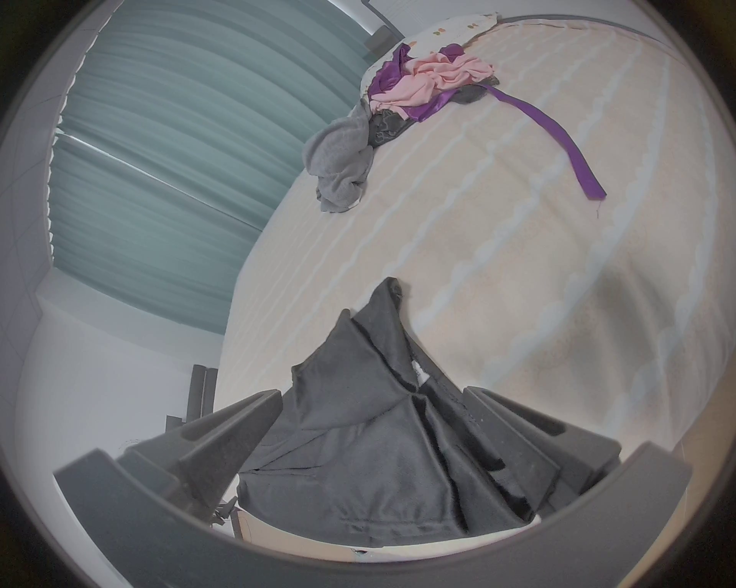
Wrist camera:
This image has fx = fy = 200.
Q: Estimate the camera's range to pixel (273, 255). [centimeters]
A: 67.3
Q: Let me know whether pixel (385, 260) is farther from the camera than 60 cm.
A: nope
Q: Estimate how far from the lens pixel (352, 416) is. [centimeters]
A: 19.0
